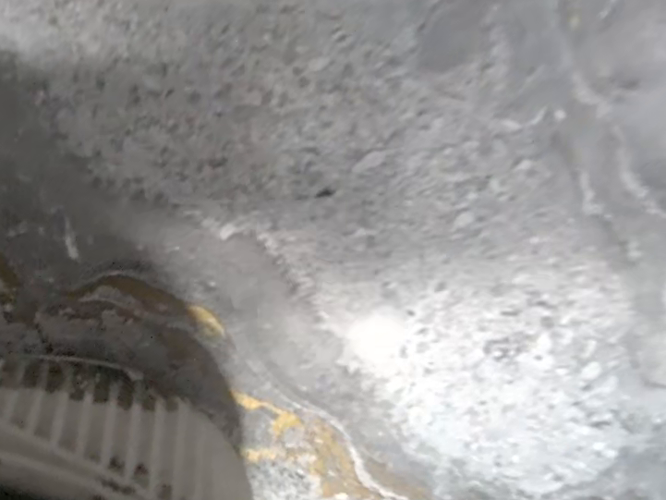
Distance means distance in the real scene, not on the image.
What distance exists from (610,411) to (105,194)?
121 millimetres

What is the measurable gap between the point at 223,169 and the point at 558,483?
0.108m

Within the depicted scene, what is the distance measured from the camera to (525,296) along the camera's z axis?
0.493ft

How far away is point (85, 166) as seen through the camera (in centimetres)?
11.1

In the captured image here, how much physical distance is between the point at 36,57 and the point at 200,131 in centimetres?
3.3

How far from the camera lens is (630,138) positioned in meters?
0.145

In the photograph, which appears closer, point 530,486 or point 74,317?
point 74,317

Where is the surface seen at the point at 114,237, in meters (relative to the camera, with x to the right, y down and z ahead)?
(-0.043, -0.003, 0.118)

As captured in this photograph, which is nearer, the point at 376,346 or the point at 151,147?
the point at 151,147

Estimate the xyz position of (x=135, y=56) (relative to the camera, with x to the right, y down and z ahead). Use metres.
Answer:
(-0.035, -0.033, 0.109)

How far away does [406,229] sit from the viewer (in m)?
0.137

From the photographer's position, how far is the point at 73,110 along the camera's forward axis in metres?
0.108

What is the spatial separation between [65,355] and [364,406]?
0.067 meters

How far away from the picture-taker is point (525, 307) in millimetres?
151

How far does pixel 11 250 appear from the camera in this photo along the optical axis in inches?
4.39

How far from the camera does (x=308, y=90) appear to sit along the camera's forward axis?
121mm

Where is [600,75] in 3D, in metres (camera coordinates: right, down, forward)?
(0.045, -0.030, 0.139)

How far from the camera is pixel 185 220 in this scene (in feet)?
0.398

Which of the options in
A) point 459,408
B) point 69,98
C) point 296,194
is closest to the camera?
point 69,98

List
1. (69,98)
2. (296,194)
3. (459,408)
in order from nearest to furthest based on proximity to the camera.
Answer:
1. (69,98)
2. (296,194)
3. (459,408)
